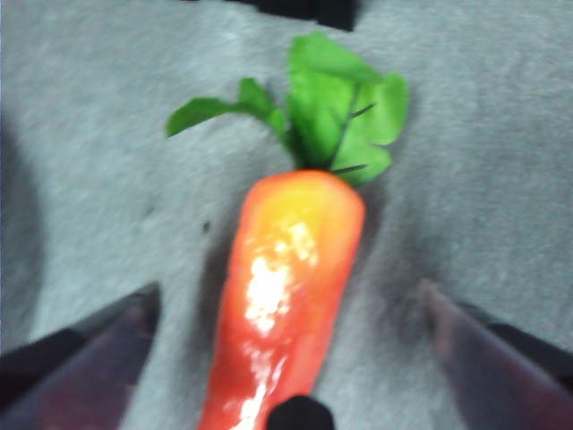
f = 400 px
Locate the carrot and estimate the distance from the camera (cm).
(288, 287), 12 centimetres
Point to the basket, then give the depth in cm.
I can't tell, because I don't see any basket.
